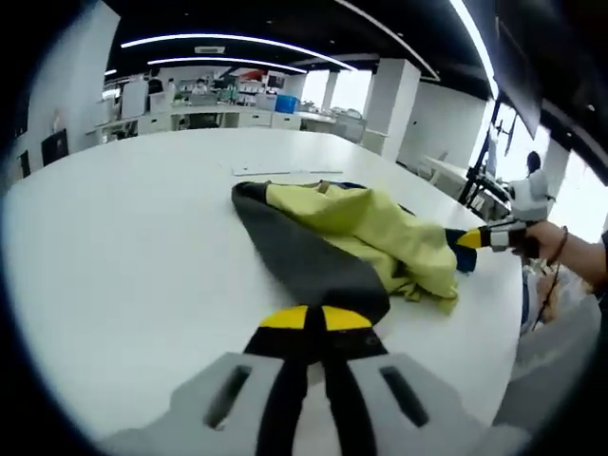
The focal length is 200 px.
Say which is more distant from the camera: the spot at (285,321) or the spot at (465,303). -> spot at (465,303)
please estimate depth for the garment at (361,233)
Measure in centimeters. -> 24.3
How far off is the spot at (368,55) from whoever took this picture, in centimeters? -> 344.4
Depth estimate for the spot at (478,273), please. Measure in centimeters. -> 27.6
